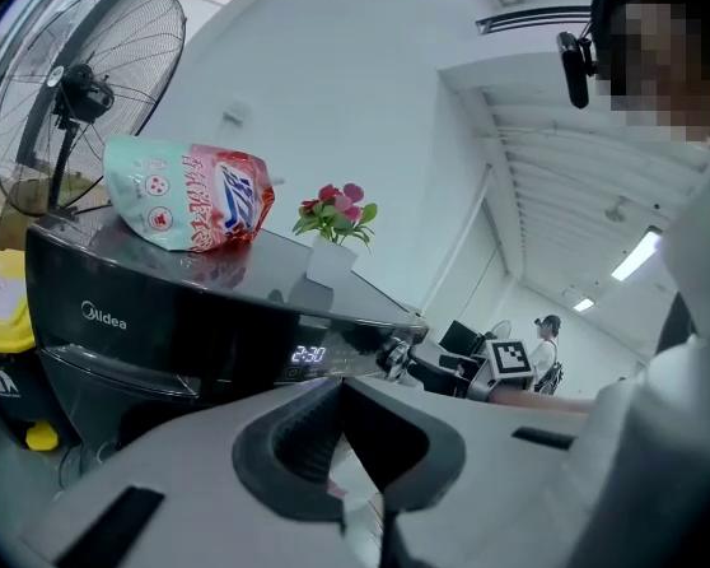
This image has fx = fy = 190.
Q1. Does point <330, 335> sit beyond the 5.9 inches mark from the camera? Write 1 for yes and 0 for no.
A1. 1

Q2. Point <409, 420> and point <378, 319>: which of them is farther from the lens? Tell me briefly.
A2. It's point <378, 319>.

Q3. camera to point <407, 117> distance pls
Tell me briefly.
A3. I'd say 38 inches.

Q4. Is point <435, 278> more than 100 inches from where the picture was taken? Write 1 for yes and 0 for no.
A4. 0

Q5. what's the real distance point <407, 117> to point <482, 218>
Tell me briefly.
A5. Close to 76 inches.

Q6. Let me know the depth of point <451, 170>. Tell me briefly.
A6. I'd say 54 inches.

